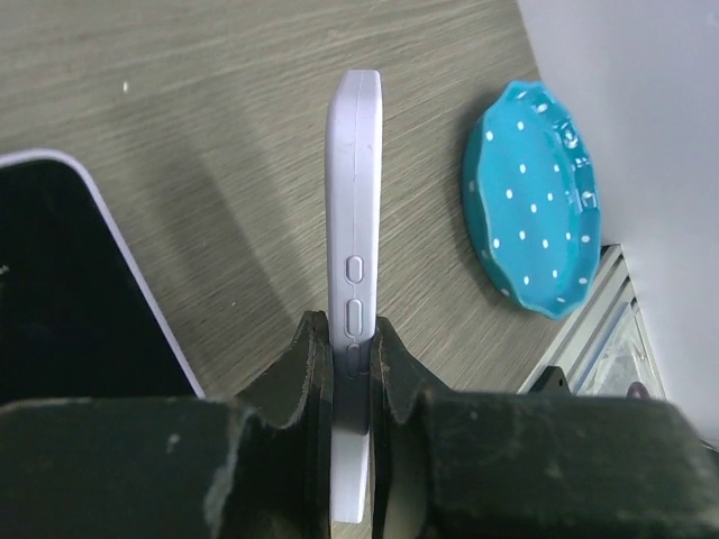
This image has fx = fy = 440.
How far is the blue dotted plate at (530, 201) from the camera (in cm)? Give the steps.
Actual size ≈ 18.4 cm
Opposite edges: (510, 83), (549, 317)
Apparent size = √((549 - 510)² + (317 - 83)²) = 237 px
Distance = focal length · actual size / apparent size = 440 · 18.4 / 237 = 34.2 cm
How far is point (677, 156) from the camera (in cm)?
42.8
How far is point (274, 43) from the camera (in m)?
0.23
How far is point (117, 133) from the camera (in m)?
0.18
